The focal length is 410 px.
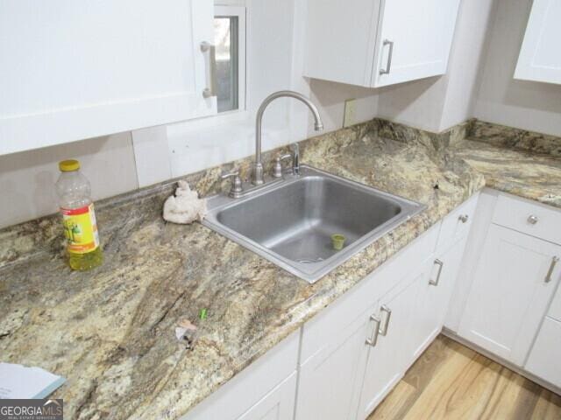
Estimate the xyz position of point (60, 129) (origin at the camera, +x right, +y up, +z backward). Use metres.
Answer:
(-0.36, 0.13, -0.67)

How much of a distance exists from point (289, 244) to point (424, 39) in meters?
0.90

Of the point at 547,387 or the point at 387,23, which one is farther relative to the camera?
the point at 547,387

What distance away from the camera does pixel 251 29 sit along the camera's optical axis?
5.00 ft

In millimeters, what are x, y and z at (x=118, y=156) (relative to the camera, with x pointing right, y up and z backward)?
(-439, 146, -1105)

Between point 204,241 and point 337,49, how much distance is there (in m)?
0.80

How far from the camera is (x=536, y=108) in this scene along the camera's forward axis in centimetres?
192

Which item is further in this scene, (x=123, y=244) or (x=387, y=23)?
(x=387, y=23)

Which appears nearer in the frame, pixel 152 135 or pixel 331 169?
pixel 152 135

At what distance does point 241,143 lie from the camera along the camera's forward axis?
4.70ft

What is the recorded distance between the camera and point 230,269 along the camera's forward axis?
3.25 ft

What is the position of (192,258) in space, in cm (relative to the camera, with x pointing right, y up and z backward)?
(-22, -12, -103)

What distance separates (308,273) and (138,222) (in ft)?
1.72

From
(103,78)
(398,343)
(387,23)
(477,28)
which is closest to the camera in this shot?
(103,78)

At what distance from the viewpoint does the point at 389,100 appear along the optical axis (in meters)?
1.99

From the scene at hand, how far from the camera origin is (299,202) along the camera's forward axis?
1.55 m

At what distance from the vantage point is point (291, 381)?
98 cm

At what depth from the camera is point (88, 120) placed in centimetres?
70

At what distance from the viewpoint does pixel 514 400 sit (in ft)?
5.72

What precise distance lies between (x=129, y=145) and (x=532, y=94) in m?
1.82

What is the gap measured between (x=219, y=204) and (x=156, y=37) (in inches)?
24.9

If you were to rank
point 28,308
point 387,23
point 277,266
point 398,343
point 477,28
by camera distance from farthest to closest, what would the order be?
point 477,28 → point 398,343 → point 387,23 → point 277,266 → point 28,308

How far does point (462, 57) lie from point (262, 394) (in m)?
1.63
